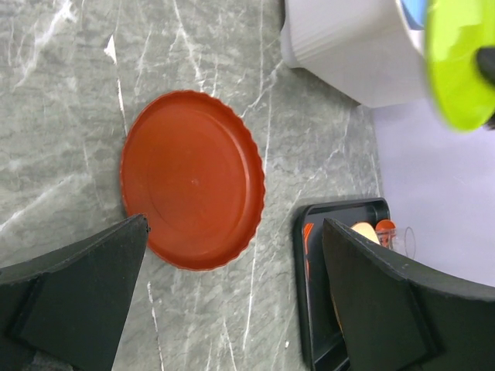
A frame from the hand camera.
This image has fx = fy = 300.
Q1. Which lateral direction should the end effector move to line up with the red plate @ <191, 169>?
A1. Left

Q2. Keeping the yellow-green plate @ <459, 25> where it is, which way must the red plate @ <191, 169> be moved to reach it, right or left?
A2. Right

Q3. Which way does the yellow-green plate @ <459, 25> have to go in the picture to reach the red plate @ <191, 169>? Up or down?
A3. Down

